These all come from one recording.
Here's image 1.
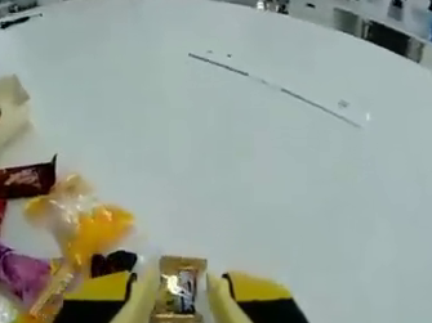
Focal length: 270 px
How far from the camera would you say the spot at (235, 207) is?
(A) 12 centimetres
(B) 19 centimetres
(B)
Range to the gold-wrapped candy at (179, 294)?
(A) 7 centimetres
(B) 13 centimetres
(B)
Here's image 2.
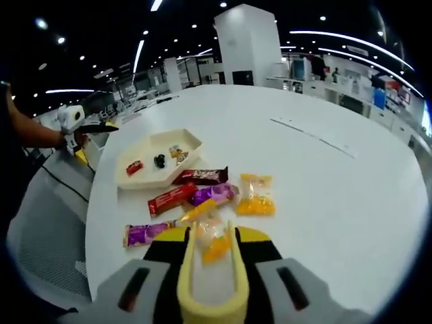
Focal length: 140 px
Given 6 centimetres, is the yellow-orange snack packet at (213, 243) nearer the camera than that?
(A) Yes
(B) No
(B)
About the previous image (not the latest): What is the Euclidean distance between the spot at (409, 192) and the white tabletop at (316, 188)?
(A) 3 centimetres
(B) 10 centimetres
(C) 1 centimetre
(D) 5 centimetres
(B)
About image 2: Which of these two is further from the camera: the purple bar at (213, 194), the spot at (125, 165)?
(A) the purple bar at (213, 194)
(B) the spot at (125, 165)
(B)
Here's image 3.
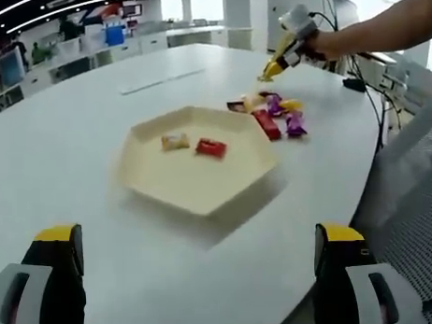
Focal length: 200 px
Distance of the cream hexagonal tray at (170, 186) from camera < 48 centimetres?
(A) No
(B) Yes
(B)
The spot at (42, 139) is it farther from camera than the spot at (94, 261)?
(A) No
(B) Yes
(B)
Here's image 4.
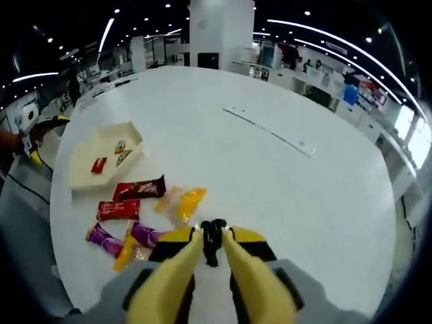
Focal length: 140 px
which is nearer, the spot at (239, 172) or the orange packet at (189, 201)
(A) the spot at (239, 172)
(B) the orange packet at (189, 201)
(B)
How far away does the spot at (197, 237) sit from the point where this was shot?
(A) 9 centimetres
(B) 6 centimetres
(A)
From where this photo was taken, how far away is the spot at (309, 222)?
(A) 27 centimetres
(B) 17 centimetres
(B)
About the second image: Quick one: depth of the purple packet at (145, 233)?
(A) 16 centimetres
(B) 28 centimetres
(A)
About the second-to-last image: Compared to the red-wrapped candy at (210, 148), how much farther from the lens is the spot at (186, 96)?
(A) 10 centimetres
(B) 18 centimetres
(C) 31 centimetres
(B)
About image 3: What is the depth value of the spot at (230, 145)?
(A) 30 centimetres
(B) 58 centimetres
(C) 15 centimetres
(A)
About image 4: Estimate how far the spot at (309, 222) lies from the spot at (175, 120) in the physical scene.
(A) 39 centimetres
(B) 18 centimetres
(A)
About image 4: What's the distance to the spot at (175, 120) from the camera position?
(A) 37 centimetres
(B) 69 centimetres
(A)
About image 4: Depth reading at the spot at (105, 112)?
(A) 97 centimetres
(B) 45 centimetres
(B)
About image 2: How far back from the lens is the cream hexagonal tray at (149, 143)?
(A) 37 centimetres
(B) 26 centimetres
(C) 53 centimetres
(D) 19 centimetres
(A)
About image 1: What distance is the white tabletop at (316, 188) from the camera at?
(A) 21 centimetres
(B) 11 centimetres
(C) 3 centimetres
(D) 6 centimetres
(A)
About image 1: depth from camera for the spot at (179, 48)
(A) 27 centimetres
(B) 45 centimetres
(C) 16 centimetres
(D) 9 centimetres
(B)
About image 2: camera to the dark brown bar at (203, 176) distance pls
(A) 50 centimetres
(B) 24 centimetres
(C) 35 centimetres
(B)
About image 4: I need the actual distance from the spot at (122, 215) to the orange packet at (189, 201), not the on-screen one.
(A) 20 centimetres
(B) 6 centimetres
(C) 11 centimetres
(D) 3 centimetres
(C)
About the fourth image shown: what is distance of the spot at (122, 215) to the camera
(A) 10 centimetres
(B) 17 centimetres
(B)
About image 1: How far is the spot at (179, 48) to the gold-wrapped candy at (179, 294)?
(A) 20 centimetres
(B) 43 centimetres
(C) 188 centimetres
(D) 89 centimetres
(B)
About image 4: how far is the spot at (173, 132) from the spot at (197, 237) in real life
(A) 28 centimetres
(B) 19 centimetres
(A)
